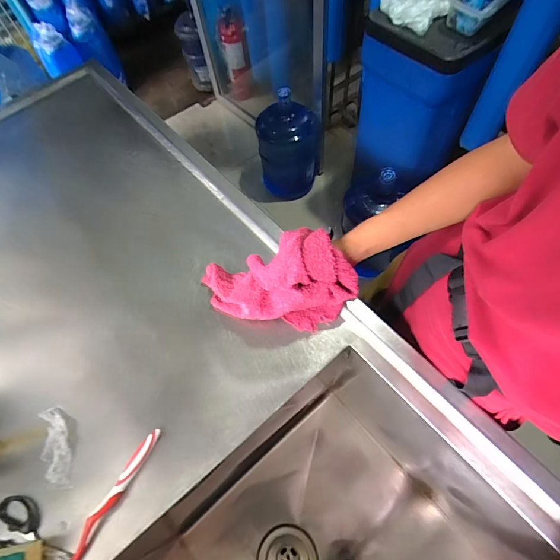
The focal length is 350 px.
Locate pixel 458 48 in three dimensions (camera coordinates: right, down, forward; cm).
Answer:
(44.8, -58.1, 87.2)

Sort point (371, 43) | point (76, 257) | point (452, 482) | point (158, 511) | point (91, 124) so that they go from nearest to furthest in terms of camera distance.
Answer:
point (158, 511)
point (452, 482)
point (76, 257)
point (91, 124)
point (371, 43)

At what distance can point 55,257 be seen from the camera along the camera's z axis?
609mm

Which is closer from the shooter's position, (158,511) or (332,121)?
(158,511)

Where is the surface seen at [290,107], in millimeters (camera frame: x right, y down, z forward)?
(44, -696, 1397)

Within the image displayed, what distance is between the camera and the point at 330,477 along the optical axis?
715 millimetres

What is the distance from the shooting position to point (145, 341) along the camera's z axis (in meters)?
0.49

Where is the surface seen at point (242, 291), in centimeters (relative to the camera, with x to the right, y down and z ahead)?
(-5.2, 1.6, 48.4)

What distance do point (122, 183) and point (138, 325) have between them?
0.935 feet

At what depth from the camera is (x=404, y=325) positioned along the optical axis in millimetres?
525

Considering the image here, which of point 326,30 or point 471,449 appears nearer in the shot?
point 471,449

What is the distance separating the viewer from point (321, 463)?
0.72m

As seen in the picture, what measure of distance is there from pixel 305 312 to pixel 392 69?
2.657ft

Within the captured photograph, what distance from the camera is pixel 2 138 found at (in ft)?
2.18

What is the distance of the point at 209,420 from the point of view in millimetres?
449

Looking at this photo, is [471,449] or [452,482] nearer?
[471,449]

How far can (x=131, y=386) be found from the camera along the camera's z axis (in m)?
0.47

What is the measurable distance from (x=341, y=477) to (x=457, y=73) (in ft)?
3.34

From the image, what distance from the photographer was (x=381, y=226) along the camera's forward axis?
448mm

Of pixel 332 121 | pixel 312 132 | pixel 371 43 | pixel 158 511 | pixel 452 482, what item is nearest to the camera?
pixel 158 511

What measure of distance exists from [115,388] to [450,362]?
439 millimetres

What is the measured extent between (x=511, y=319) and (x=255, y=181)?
1.55 meters

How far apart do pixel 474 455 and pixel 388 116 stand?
0.99 m
